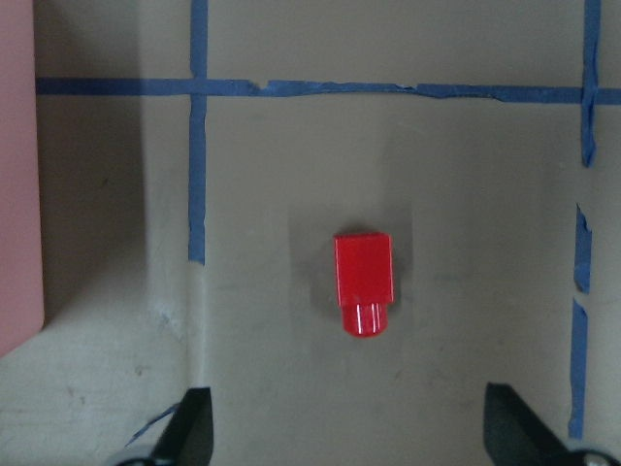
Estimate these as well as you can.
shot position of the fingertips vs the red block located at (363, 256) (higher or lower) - Lower.
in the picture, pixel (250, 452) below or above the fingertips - Below.
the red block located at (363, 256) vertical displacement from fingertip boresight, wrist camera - Up: 4cm.
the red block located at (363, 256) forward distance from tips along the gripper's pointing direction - 9cm.
